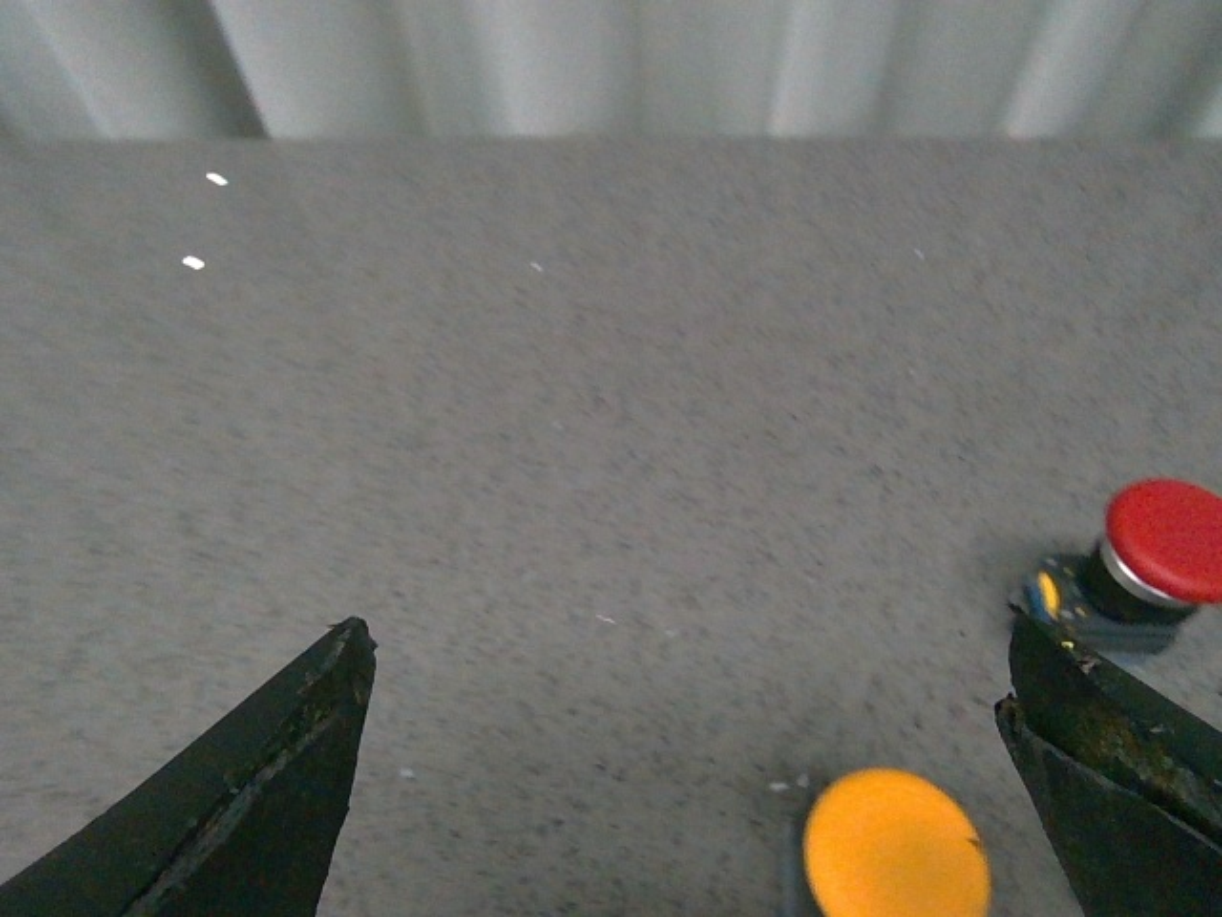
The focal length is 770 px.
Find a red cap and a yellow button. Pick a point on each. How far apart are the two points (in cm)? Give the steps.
Red cap: at (1165, 524), depth ≈ 20.8 cm
Yellow button: at (892, 849), depth ≈ 16.4 cm
Difference across the image ≈ 11.4 cm
Depth difference = 20.8 - 16.4 = 4.4 cm
Straight-line distance = √(difference across the image² + depth difference²) = √(11.4² + 4.4²) = 12.2 cm
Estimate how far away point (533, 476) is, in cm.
32.0
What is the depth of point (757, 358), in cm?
35.9
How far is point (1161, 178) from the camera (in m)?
0.44
